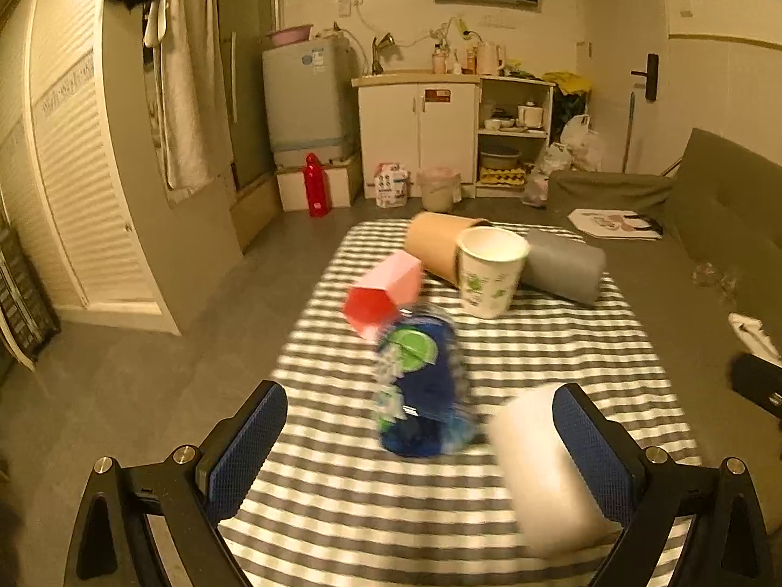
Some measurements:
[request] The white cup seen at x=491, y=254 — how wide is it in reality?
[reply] 6.6 cm.
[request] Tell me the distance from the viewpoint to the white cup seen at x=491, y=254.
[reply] 33.8 cm.
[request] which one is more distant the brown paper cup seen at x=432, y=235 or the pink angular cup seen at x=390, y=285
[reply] The brown paper cup.
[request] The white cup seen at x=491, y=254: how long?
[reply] 10.0 cm.
